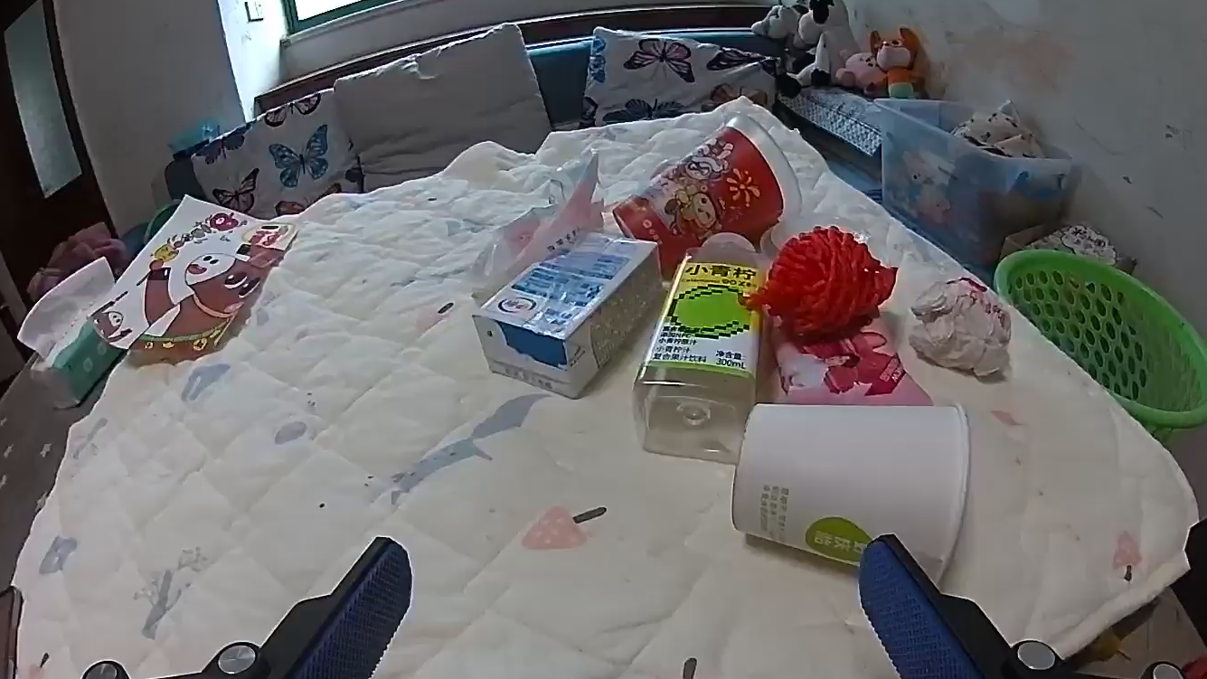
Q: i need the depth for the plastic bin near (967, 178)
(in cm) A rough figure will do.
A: 89 cm
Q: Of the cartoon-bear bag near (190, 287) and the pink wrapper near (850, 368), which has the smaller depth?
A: the pink wrapper
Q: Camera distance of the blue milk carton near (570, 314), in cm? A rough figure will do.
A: 29 cm
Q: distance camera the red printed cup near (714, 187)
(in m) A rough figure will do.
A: 0.35 m
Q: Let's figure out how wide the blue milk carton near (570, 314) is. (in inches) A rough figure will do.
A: 3 in
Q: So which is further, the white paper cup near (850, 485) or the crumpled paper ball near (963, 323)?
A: the crumpled paper ball
